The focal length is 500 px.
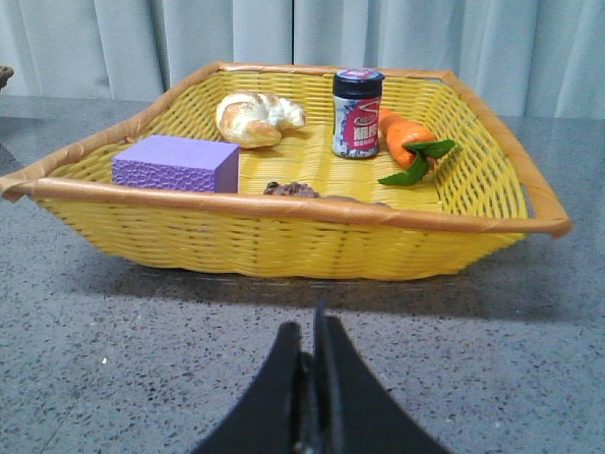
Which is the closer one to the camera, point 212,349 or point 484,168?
point 212,349

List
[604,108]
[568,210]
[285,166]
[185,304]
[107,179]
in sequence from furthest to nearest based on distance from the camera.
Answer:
[604,108], [285,166], [568,210], [107,179], [185,304]

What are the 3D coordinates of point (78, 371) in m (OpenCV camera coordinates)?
(-0.105, 0.067, 0.237)

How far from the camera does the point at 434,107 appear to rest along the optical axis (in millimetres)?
557

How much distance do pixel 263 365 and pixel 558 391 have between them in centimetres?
19.1

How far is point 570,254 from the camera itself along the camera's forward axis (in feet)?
1.14

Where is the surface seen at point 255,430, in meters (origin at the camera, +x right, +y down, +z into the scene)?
(-0.007, 0.029, 0.072)

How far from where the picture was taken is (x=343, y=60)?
2.397 ft

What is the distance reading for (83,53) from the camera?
0.75 metres

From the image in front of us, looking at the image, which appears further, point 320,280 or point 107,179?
point 107,179

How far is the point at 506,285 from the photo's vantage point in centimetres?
31.0

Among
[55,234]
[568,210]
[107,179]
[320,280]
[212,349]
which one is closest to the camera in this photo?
[212,349]

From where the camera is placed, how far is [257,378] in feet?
0.29

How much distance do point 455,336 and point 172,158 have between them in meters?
0.19

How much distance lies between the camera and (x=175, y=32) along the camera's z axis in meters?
0.73

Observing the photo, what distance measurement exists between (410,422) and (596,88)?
77.2 cm

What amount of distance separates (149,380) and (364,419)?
18.2cm

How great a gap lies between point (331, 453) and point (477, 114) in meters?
0.40

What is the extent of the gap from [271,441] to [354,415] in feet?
0.04

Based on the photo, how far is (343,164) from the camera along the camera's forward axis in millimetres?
492

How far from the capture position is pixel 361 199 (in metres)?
0.42

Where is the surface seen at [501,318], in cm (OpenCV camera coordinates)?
(11.0, 5.0, 28.0)
